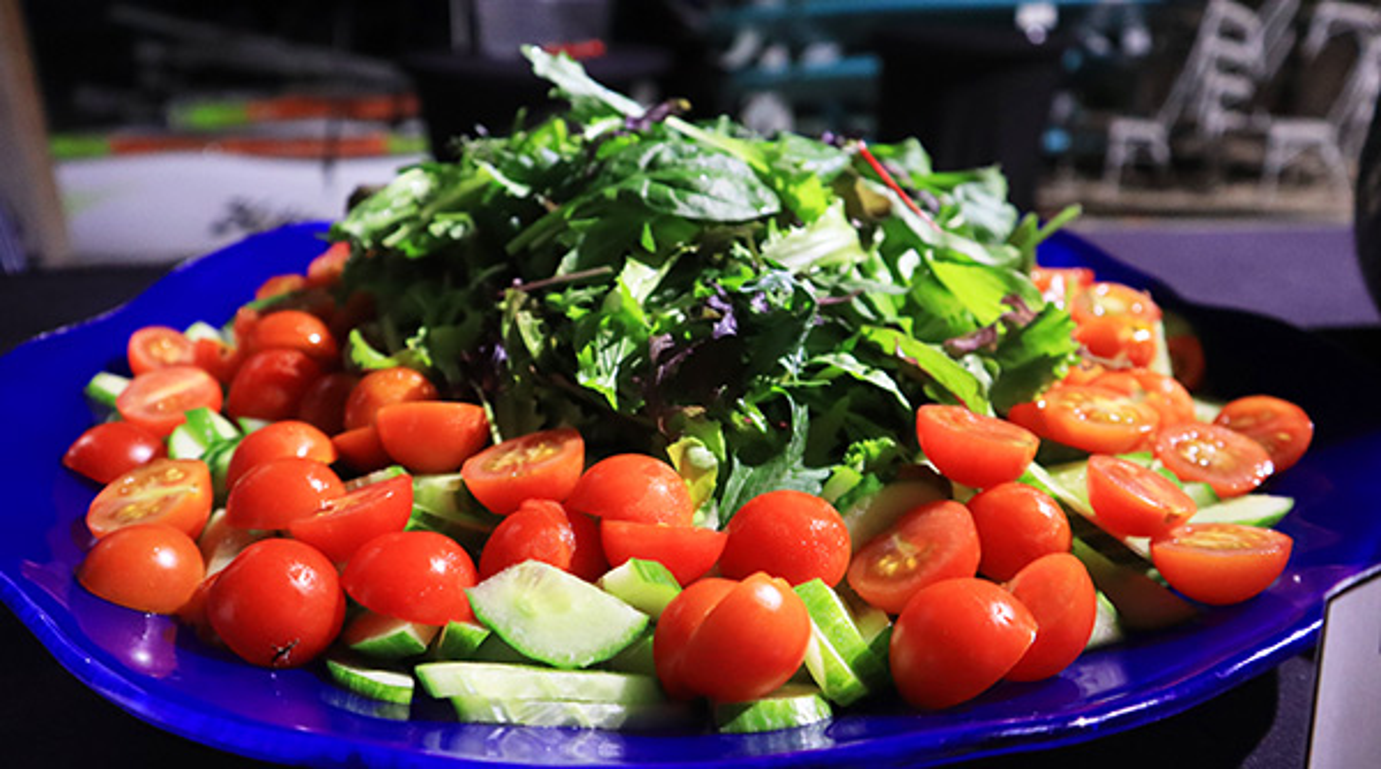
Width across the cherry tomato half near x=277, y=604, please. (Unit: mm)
27 mm.
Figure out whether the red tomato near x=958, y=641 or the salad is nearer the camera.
The red tomato.
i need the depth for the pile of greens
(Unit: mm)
448 mm.
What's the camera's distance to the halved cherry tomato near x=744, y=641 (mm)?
345 mm.
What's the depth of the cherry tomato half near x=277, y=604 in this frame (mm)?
369 mm.
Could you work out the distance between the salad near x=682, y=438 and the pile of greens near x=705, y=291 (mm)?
44 mm.
